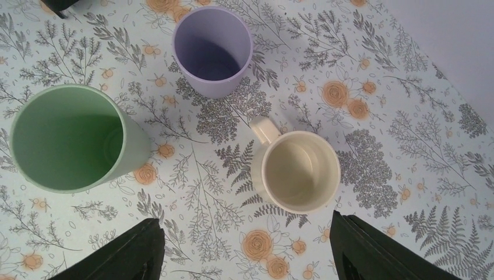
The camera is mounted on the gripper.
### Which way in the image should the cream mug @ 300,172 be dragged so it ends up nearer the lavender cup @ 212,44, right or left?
Left

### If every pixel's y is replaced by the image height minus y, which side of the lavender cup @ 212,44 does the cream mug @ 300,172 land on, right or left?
Right

